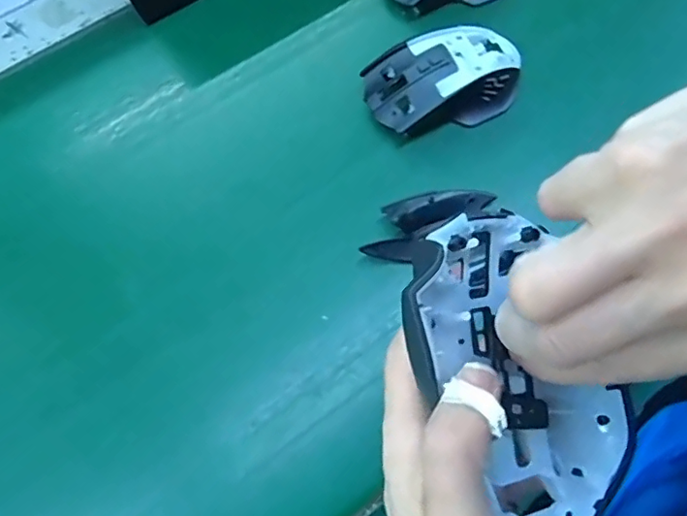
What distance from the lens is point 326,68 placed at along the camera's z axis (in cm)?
41.9

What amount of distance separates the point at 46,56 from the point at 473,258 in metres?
0.385

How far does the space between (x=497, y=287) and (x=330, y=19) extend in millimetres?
293

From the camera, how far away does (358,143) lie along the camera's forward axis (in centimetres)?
42.7

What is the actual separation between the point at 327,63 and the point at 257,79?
0.055 metres

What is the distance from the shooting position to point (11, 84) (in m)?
0.429

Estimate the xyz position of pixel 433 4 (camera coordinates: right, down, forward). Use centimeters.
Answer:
(7.0, -19.7, 40.5)

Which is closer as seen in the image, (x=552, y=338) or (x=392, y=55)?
(x=552, y=338)

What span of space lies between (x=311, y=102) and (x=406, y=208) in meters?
0.130

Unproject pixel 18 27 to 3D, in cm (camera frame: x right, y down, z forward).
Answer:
(-25.3, -18.2, 44.5)

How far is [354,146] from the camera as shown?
0.426 metres

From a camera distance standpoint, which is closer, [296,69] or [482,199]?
[482,199]

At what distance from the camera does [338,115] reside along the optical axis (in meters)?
0.423

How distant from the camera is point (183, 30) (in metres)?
0.453

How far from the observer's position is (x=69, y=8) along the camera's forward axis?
0.446 metres

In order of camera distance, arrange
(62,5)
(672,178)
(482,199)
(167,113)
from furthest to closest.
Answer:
(62,5), (167,113), (482,199), (672,178)

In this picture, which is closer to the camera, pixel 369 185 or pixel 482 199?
pixel 482 199

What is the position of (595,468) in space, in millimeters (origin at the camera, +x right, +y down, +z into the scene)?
(89, 74, 191)

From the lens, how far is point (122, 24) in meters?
0.443

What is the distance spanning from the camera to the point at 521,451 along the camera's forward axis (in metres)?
0.194

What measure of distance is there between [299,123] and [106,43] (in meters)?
0.167

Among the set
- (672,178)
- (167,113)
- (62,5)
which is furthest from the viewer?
(62,5)
